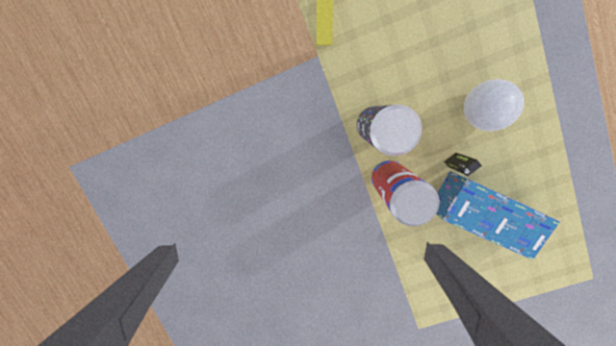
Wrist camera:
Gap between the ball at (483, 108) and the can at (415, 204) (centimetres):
10 cm
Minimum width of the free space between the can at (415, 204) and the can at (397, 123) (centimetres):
3 cm
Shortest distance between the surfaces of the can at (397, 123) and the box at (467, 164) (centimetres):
9 cm
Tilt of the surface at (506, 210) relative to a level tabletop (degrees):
0°
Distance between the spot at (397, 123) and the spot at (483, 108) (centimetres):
15 cm
